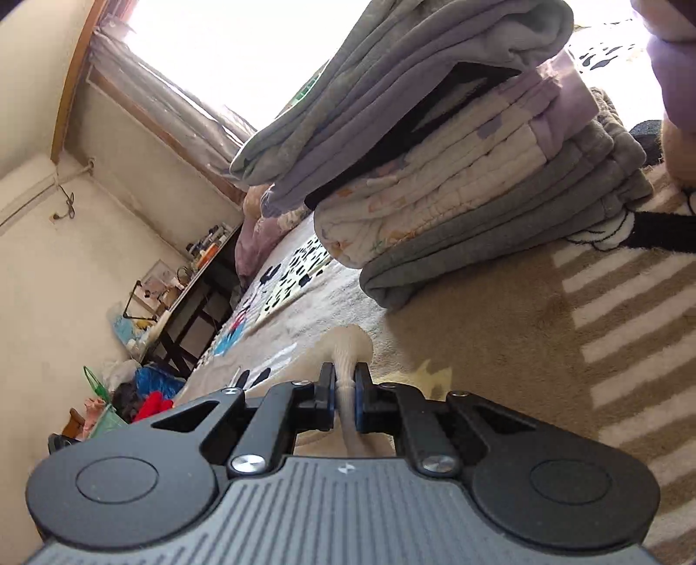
How much distance separates the camera from the cream garment located at <350, 347>? A rough figure will do. Tell me briefly. -> 14 cm.
Now find how far the cream garment located at <350, 347> is from point <593, 309>. A rough figure will do. Tell me briefly. -> Best guess: 13 cm.
Looking at this photo, what's the depth of point <369, 320>? A rough figure will do. Tell me briefly. -> The depth is 31 cm.
Pick the nearer of point <602, 424> and point <364, 107>. Tell me briefly. -> Point <602, 424> is nearer the lens.
between point <172, 102> and point <475, 205> which is further from camera
Tell me briefly. -> point <172, 102>
